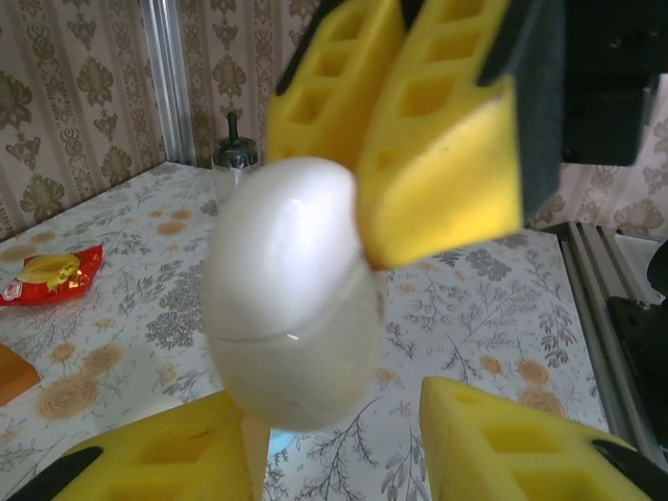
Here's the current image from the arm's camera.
What distance is the case at column 287, row 297 from the camera at? Measure in millimeters.
55 millimeters

What's the z-distance of point column 167, row 435 from the camera? Measure in millimeters.
69 millimeters

Based on this photo, what's the distance between the case at column 287, row 297 and point column 167, row 435? Measure in millimeters.
36 millimeters

